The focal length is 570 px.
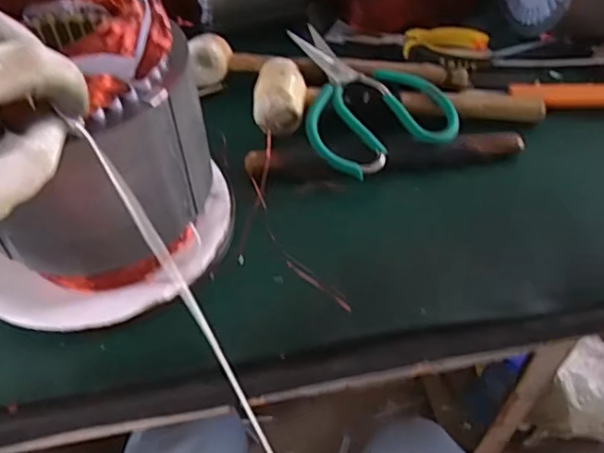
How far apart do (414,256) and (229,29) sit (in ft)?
1.105

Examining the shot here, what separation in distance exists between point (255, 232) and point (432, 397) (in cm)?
83.8

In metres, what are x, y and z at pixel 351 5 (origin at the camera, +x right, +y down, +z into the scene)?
(0.056, -0.249, 0.645)

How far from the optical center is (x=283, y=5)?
0.602 m

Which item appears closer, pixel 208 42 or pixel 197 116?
pixel 197 116

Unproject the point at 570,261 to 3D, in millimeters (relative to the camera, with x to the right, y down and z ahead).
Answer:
(190, 25, 407)

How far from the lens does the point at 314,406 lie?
1186mm

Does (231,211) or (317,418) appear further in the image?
(317,418)

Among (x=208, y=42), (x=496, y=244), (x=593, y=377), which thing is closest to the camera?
(x=496, y=244)

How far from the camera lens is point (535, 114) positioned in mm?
518

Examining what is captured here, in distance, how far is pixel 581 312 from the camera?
385mm

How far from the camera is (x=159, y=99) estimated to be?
0.316m

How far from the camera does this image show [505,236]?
42.7cm

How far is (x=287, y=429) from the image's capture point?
112.0 cm

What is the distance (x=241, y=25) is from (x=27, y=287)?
35.4cm

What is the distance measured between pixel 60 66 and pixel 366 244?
25.0 cm

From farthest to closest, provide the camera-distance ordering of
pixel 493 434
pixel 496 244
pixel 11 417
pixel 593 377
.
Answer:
pixel 593 377, pixel 493 434, pixel 496 244, pixel 11 417

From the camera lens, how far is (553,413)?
3.386 ft

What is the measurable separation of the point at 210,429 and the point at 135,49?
0.388m

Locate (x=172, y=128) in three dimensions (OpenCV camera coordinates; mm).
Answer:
(-74, -57, 329)

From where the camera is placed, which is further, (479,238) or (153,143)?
(479,238)

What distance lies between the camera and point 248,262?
421 millimetres

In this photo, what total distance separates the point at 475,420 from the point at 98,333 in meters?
0.933
